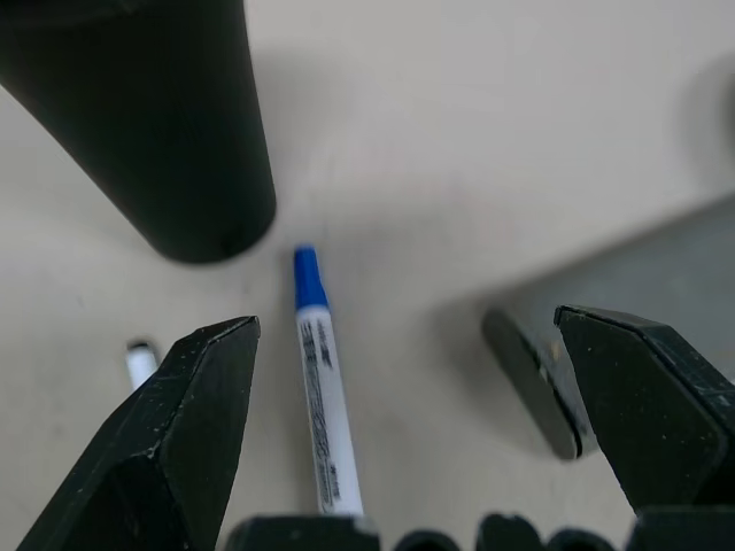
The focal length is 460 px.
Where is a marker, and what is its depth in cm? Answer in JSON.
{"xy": [335, 470], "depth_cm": 14.8}
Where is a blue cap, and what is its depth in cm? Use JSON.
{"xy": [310, 292], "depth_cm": 17.6}
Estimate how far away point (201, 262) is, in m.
0.183
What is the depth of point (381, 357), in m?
0.168
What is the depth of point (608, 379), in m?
0.084
